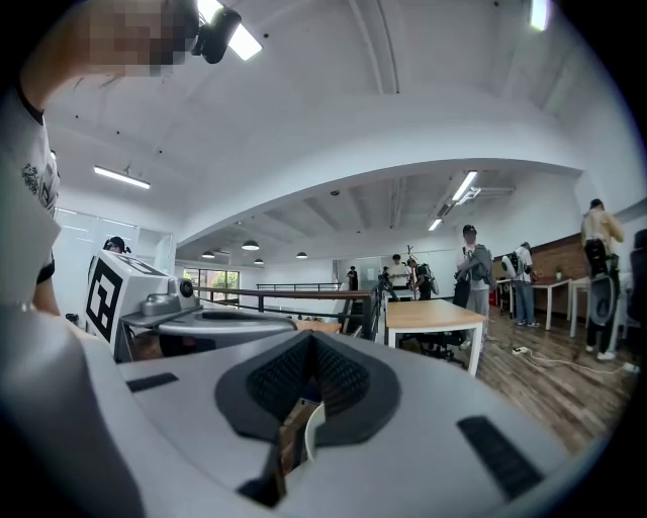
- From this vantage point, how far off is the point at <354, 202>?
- 4.00 m.
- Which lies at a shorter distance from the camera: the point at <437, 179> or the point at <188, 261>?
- The point at <437, 179>.
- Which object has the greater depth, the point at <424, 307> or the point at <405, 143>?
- The point at <424, 307>.
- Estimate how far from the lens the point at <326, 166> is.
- 1.41 m.
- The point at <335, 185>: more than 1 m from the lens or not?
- Yes.
